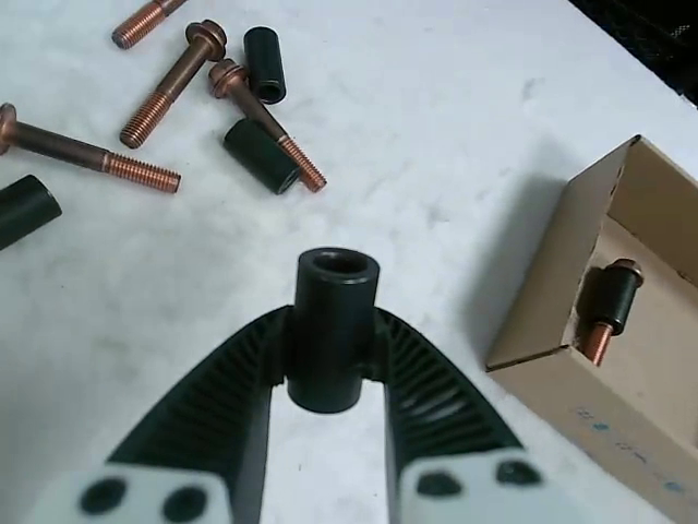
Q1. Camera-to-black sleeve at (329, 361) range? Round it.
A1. 12 cm

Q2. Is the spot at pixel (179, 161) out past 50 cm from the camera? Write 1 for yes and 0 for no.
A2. 0

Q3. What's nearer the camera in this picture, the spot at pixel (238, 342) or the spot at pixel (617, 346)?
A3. the spot at pixel (238, 342)

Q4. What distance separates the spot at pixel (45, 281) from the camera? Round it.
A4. 18 cm

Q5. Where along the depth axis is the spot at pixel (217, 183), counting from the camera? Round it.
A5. 22 cm

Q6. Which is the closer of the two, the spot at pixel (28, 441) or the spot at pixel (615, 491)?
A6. the spot at pixel (28, 441)

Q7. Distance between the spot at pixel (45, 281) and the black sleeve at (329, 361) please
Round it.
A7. 13 cm

